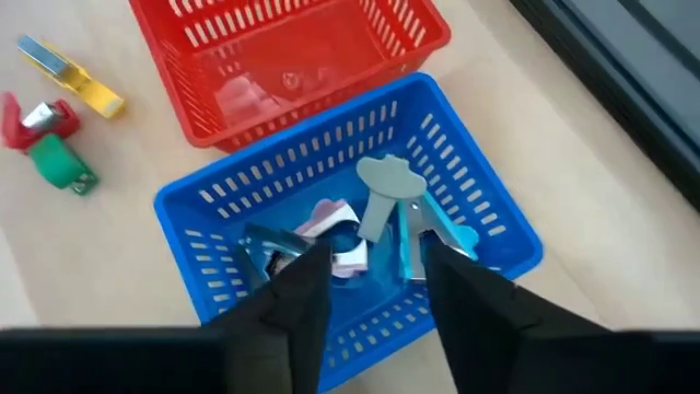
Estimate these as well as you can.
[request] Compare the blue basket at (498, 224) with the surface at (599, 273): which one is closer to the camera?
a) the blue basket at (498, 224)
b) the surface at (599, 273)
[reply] a
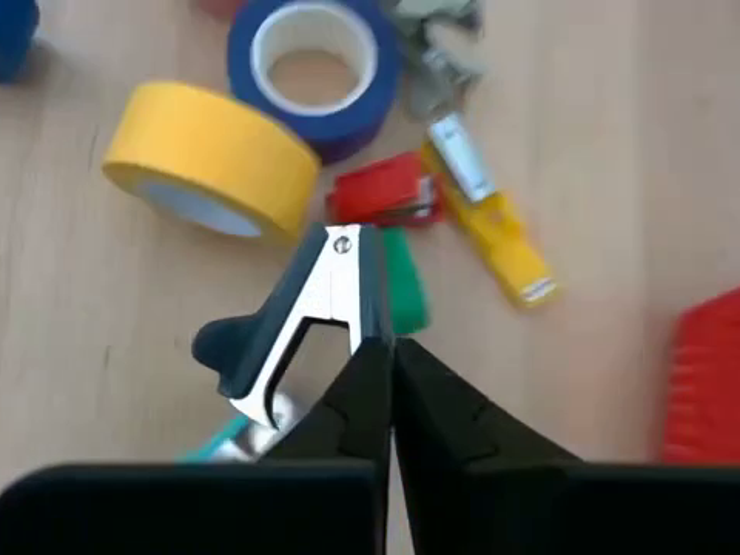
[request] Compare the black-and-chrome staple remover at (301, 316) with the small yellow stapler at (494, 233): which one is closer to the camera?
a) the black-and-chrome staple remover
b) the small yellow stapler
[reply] a
